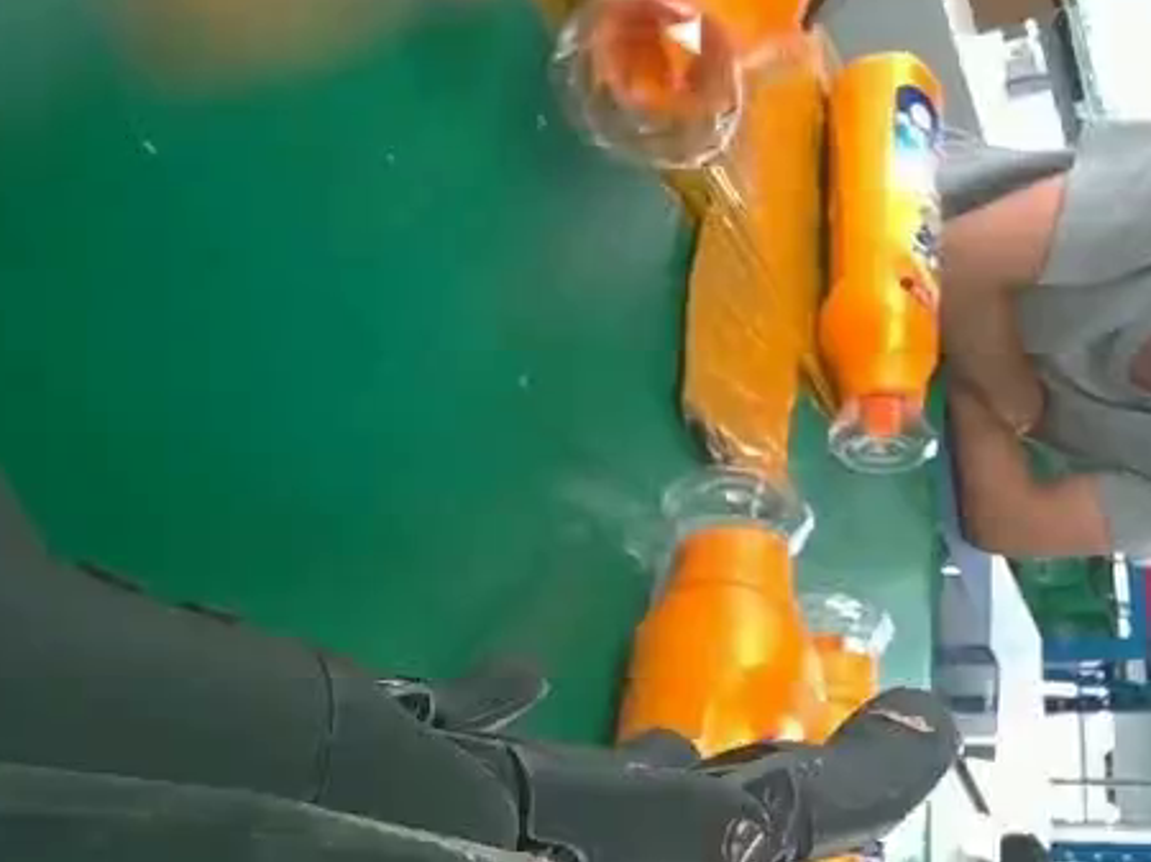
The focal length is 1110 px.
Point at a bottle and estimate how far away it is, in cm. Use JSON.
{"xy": [873, 323], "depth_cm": 64.9}
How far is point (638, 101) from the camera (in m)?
0.434
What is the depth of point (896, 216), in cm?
66.6
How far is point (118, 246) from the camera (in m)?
0.241
